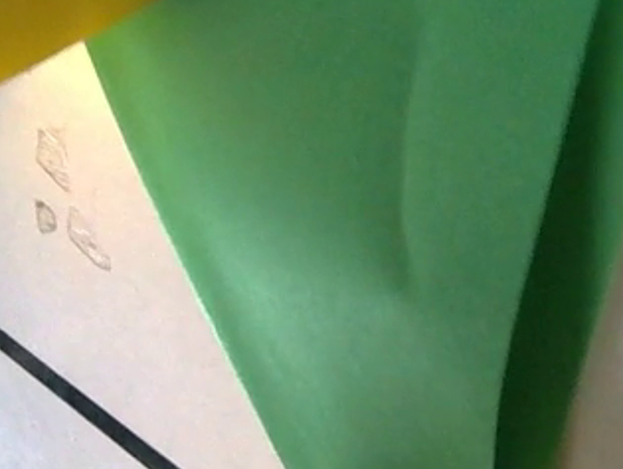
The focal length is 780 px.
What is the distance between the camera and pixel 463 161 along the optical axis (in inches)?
2.91

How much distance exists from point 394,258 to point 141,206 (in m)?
0.04

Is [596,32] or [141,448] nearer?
[596,32]

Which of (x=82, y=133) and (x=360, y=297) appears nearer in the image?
(x=360, y=297)

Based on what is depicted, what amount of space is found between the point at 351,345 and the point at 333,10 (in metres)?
0.04

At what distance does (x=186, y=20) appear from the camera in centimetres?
9.3

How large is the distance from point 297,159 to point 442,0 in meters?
0.02

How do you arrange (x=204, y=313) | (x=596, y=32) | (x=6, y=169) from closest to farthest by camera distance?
(x=596, y=32) < (x=204, y=313) < (x=6, y=169)

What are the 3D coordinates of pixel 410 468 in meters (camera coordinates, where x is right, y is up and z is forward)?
(0.011, -0.025, 0.084)

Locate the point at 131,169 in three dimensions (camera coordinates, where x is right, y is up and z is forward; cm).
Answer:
(-2.4, 0.9, 10.7)

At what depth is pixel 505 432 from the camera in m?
0.08

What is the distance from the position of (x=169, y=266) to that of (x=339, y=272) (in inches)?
1.18

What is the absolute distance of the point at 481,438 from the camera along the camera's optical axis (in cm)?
7.7

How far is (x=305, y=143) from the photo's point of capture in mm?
86

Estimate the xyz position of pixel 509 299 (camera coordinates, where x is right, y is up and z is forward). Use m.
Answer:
(0.019, -0.006, 0.073)

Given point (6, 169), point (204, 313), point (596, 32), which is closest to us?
point (596, 32)

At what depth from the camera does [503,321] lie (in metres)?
0.07

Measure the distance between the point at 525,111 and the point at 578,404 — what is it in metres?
0.03

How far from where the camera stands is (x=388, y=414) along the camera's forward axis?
0.276 feet

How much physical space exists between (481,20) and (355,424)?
0.147ft

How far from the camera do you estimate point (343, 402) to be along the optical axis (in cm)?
8.8

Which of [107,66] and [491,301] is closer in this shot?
[491,301]

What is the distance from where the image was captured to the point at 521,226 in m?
0.07
